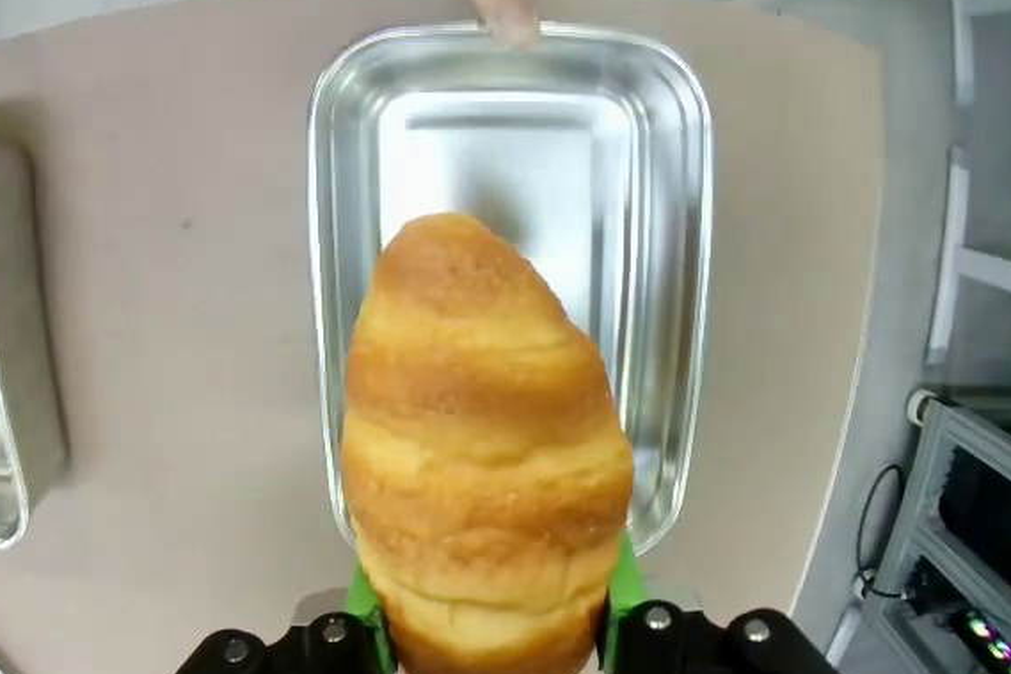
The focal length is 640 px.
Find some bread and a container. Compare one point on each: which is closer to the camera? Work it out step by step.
Bread: pixel (484, 466), depth ≈ 10.1 cm
Container: pixel (684, 287), depth ≈ 20.8 cm
Comparison: 10.1 < 20.8
Closer to the camera: bread
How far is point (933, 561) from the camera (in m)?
1.107
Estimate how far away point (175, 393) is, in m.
0.267
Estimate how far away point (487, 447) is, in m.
0.101
